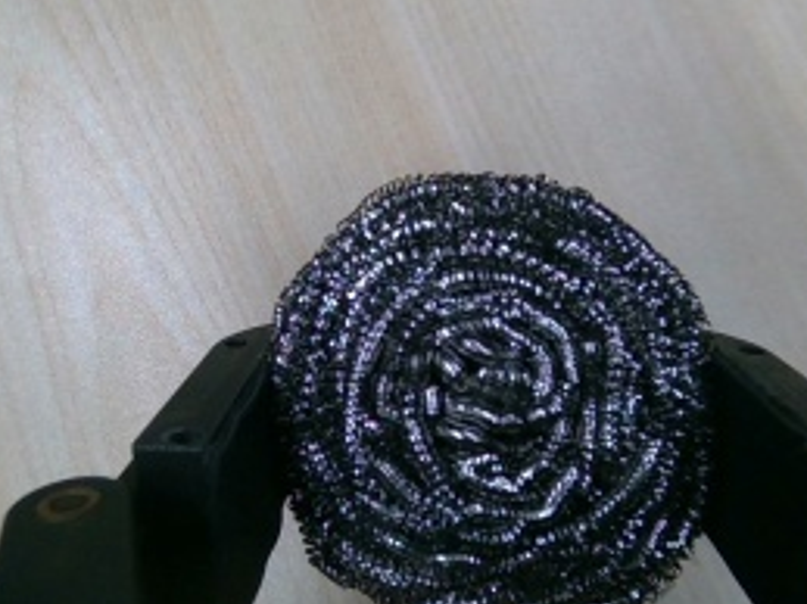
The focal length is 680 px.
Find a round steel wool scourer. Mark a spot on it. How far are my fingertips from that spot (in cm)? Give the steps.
Where the fingertips would meet: pixel (470, 359), depth ≈ 11.2 cm
Round steel wool scourer: pixel (487, 353), depth ≈ 8.0 cm
Ahead = object depth − fingertip depth = 8.0 − 11.2 = -3.2 cm
Right of the fingertips ≈ 0.0 cm
Down from the fingertips ≈ -0.3 cm
Total distance = √(ahead² + right² + down²) = √((-3.2)² + 0.0² + (-0.3)²) = 3.2 cm
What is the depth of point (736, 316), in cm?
12.7
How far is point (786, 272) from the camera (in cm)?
12.8
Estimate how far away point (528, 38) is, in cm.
13.2
